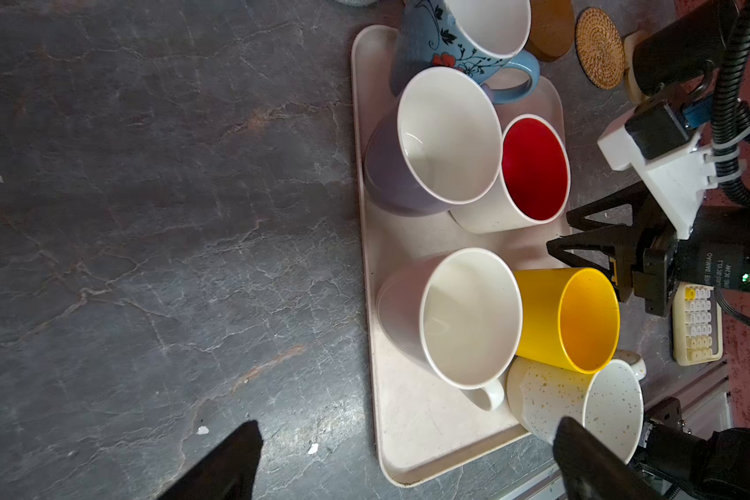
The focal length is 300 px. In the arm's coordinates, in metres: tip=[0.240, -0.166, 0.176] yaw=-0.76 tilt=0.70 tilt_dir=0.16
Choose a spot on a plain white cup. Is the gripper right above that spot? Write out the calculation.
Plain white cup: at (465, 334)
Spot straight below the gripper: (314, 346)
Offset right in the image ≈ 0.106 m
Offset up in the image ≈ 0.009 m
Image right, in the arm's axes = (cos(yaw), sin(yaw)) = (cos(-0.76), sin(-0.76)) = (0.725, -0.689)
Image up, in the arm's axes = (-sin(yaw), cos(yaw)) = (0.689, 0.725)
Move = offset right · image right + offset up · image up = 0.106 · (0.725, -0.689) + 0.009 · (0.689, 0.725) = (0.083, -0.067) m
Goal = tip + move = (0.240, -0.166) + (0.083, -0.067) = (0.323, -0.233) m
Length of the move = √(0.083² + (-0.067)²) = 0.107 m
Lined up (within 0.02 m)? 0.107 ≥ 0.02, so no
